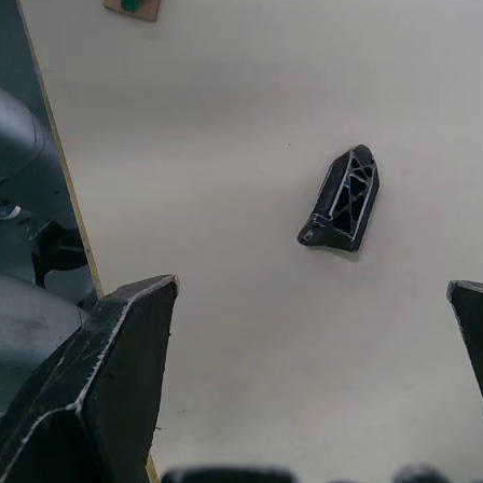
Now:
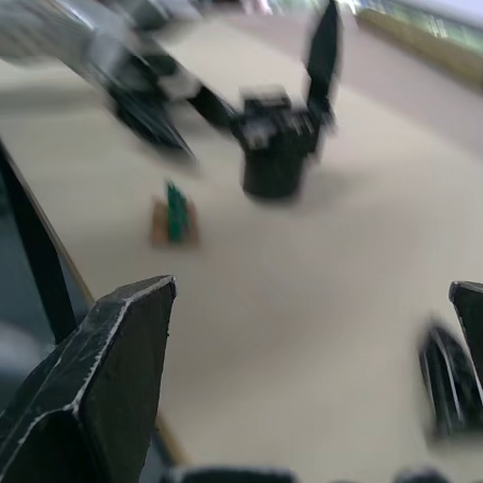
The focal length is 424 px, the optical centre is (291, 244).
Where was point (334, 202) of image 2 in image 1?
[317, 9]
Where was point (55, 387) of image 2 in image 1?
on the gripper
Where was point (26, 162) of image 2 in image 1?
out of view
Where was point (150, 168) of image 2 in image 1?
out of view
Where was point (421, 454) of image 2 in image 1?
[280, 233]
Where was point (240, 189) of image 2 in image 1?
out of view
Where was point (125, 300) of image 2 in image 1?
on the gripper
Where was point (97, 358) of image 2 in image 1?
on the gripper
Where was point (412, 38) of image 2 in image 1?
out of view
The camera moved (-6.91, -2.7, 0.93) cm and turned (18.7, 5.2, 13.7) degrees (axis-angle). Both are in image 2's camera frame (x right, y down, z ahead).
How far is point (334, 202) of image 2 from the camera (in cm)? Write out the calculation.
In image 1: (317, 9)
Lens distortion: small
Corrected for the turn = (317, 9) rotated by (-18.7, -5.2, -13.7) degrees = (243, 170)
Shift in x = 243 - 334 = -91 px
Pixels from centre = 243 - 291 = -48 px
Depth = (focal length × move right - pixels from centre × move ahead) / shift = (424 × (-6.91) - (-48) × 0.93) / (-91) = (-2929.84 - (-44.64)) / (-91) = -2885.2 / (-91) = 31.7 cm
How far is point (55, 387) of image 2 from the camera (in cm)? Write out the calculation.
In image 1: it moves with the camera, so can't triangulate
Estimated depth ≈ 5.8 cm
